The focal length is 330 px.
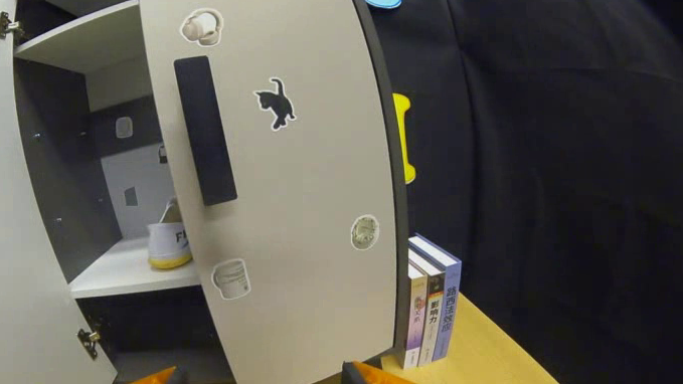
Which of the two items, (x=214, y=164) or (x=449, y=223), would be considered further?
(x=449, y=223)

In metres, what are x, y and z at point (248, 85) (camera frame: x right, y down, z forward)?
(-0.087, -0.124, 0.300)

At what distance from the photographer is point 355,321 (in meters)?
0.42

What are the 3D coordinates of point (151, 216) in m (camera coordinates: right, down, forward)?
(-0.398, 0.053, 0.592)

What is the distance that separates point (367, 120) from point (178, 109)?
0.697ft

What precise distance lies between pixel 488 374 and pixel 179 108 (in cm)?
72.1

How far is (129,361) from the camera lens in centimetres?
39.9

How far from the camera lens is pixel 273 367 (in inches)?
13.71

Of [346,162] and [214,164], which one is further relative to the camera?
[346,162]

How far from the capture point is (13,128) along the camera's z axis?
251 mm

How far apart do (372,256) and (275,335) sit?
0.546ft

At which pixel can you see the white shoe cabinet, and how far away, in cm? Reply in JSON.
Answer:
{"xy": [83, 39], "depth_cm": 33.6}

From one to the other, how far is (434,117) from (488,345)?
2.352 feet

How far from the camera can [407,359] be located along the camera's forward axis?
0.56 metres

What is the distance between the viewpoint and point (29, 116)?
29.4cm

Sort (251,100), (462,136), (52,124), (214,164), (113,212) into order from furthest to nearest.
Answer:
(462,136) → (113,212) → (52,124) → (251,100) → (214,164)

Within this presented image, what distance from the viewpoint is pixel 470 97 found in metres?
1.00

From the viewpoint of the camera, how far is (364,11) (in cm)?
35.8
